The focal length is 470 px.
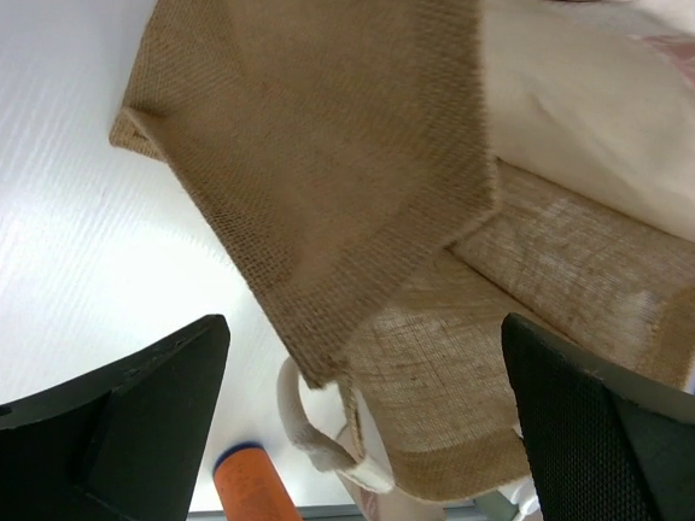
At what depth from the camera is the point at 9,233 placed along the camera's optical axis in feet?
0.963

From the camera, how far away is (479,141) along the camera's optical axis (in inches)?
4.82

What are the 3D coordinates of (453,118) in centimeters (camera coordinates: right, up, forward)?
(2.8, 3.8, 12.6)

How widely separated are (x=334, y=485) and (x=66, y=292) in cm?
38.1

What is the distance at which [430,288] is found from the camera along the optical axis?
1.277 feet

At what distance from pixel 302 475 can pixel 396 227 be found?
1.497 feet

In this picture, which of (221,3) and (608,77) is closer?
(608,77)

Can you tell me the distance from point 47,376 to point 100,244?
0.350ft

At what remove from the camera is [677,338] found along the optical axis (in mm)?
277

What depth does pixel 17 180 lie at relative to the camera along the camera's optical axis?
28.5cm

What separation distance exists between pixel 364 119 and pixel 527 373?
99mm

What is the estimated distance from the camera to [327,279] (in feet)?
0.465

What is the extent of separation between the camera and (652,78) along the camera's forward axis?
0.200 metres

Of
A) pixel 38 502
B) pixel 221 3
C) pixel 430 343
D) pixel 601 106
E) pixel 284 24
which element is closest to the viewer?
pixel 38 502

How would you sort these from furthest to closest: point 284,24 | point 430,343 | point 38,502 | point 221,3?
point 430,343, point 221,3, point 284,24, point 38,502

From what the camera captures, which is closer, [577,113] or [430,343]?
[577,113]

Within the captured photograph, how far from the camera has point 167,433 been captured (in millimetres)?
106

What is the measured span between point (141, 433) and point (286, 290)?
6.5 cm

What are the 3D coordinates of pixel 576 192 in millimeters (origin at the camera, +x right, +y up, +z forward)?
(185, 55, 375)

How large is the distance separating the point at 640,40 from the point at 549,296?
232mm

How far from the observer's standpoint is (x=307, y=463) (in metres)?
0.515

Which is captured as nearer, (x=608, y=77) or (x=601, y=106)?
(x=608, y=77)

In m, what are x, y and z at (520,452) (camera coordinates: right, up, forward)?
(0.099, -0.110, 0.264)
